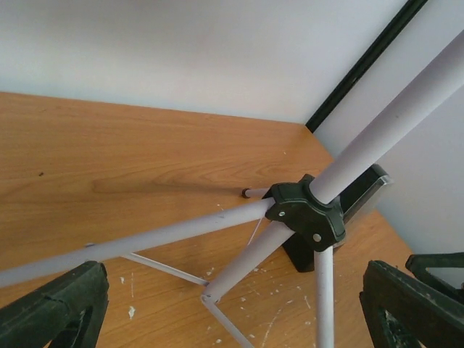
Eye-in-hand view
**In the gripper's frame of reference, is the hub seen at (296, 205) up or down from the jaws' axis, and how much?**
28 mm down

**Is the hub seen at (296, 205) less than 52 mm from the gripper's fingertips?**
No

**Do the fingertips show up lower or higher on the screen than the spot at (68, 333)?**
Higher

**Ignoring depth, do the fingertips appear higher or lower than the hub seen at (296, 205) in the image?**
Lower

